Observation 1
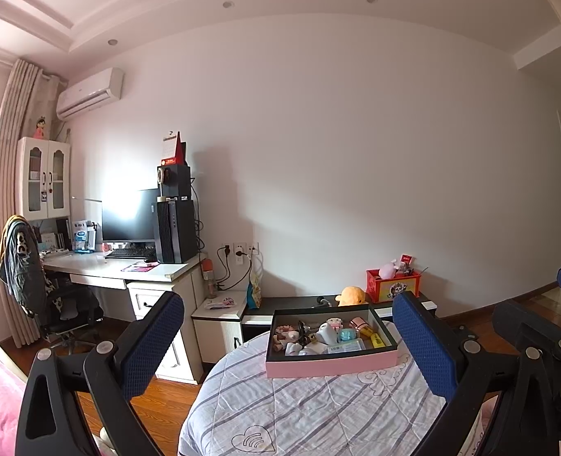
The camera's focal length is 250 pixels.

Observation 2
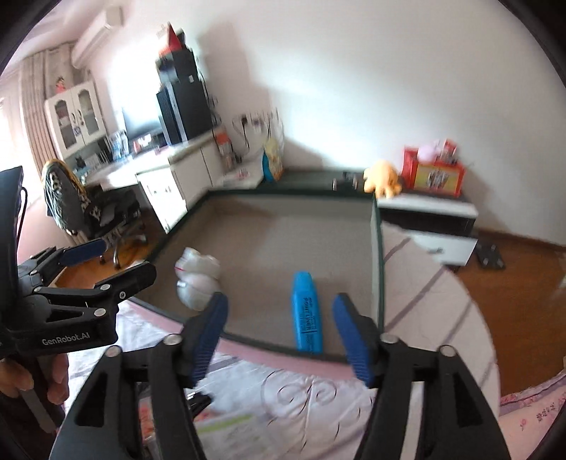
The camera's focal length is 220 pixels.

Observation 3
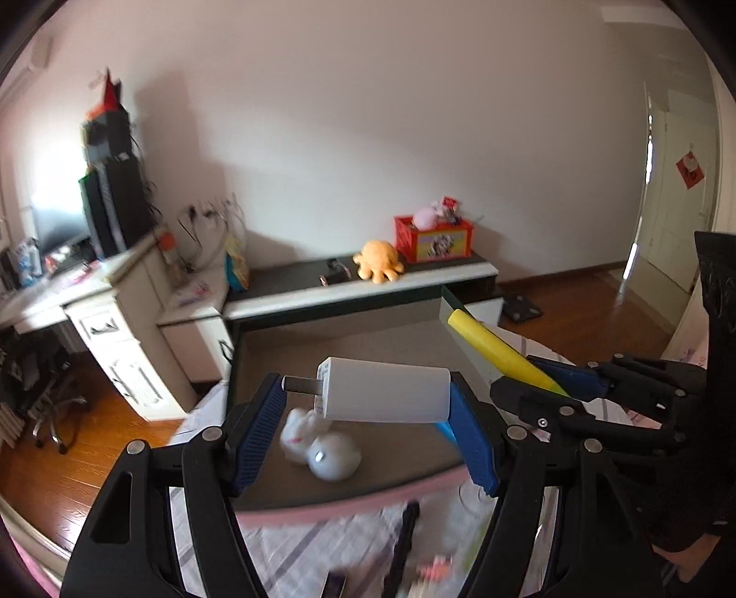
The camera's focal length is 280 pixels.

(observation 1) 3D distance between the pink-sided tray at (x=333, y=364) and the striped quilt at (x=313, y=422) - 0.15 m
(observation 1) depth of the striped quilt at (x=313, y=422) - 0.33 m
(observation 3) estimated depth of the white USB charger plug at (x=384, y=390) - 0.10 m
